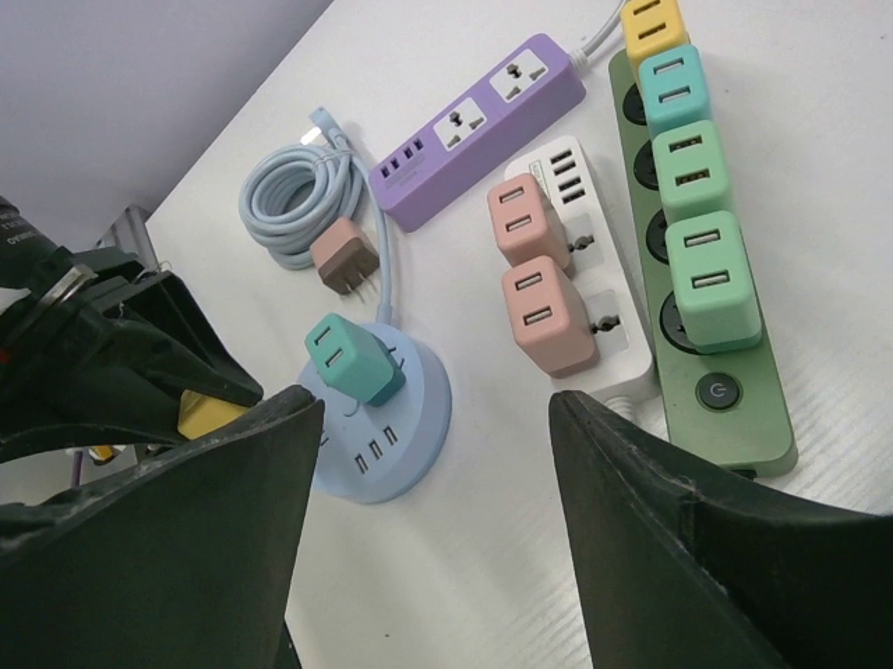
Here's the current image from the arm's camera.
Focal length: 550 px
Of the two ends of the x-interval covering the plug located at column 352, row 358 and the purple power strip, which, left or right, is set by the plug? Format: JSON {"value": "left"}
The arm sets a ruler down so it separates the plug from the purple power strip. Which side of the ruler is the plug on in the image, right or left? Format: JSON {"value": "left"}
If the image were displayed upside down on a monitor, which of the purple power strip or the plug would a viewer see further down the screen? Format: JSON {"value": "the purple power strip"}
